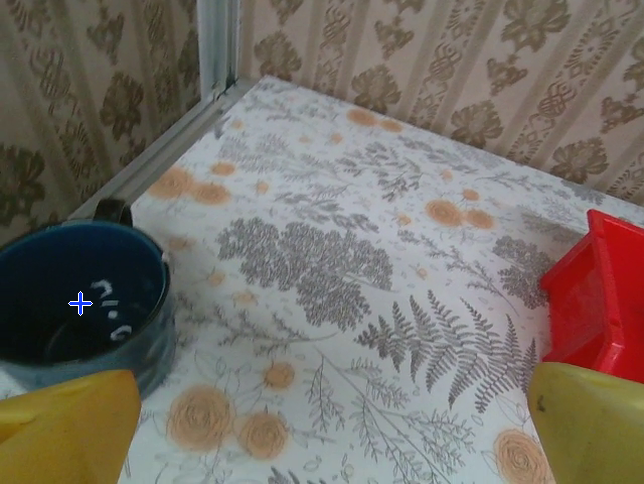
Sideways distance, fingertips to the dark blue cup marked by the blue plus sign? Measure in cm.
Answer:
15.8 to the left
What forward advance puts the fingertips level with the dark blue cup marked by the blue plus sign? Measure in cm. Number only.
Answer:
13.5
